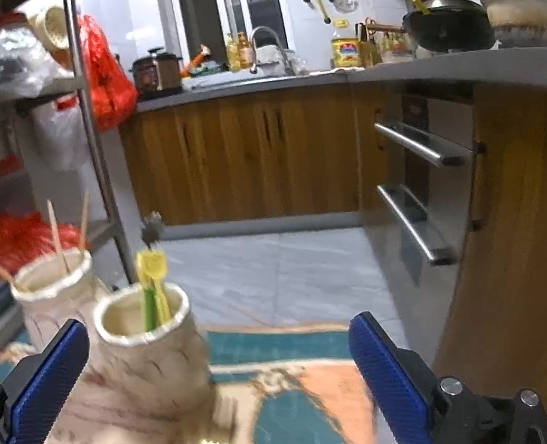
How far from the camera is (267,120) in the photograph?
149.8 centimetres

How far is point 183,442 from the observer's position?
0.214 m

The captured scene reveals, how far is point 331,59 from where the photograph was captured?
68.79 inches

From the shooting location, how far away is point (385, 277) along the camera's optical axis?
121.9 centimetres

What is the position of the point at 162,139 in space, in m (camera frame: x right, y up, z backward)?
(-0.556, 0.425, -1.551)

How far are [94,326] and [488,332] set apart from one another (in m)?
0.555

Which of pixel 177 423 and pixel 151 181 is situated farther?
pixel 151 181

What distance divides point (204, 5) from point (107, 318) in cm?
225.6

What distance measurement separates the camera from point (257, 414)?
0.241 m

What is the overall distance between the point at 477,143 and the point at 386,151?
624 millimetres

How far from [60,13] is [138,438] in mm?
1466

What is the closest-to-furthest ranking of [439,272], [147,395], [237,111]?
[147,395] < [439,272] < [237,111]

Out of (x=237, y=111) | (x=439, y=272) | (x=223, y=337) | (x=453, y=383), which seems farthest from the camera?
(x=237, y=111)

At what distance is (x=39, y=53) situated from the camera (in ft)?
1.620

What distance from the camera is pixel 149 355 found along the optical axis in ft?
0.683

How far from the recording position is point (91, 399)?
0.813 feet

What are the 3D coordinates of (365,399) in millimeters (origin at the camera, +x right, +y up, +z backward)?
(86, -151, -245)

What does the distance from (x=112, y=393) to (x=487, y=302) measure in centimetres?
54.7

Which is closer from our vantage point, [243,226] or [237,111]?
[237,111]

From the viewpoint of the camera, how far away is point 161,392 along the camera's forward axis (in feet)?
0.707

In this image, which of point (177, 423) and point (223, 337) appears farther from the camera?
point (223, 337)

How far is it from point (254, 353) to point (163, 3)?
2.189 meters

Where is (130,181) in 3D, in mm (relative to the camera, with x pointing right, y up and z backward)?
(-777, 225, -1647)
